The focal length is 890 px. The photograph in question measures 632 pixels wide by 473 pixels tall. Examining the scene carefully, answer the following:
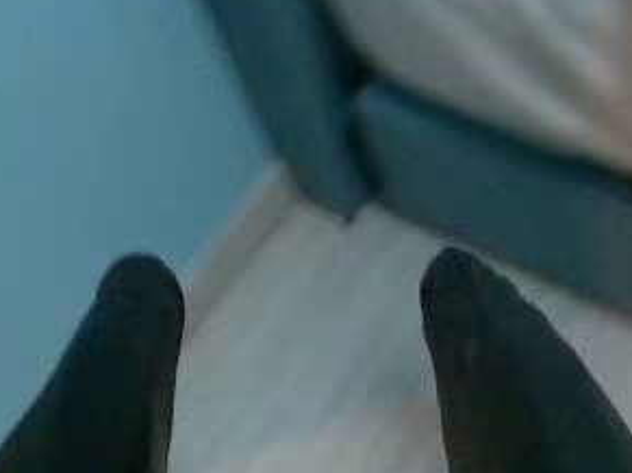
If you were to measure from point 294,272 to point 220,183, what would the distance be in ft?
0.454

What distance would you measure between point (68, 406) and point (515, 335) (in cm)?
4.1

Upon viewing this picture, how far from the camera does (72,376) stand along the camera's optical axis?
0.078m

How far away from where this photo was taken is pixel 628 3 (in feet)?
1.619

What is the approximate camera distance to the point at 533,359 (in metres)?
0.084

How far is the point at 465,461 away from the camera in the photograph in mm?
85

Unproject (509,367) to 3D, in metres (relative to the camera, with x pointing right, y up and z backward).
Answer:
(0.017, -0.011, -0.083)

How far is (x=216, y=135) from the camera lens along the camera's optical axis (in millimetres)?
796

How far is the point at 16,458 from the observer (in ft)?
0.232

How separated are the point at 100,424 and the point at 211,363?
32.05 inches

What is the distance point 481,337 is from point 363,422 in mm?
743

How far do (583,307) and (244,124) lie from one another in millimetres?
341

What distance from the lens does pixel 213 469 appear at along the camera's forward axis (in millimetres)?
818

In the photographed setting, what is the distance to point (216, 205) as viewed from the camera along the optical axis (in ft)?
2.733

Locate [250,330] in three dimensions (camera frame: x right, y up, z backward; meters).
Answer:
(-0.063, -0.091, -0.888)

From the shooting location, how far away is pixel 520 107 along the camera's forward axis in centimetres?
60.4

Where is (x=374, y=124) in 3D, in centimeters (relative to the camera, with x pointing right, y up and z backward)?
(4.9, 9.3, -75.2)
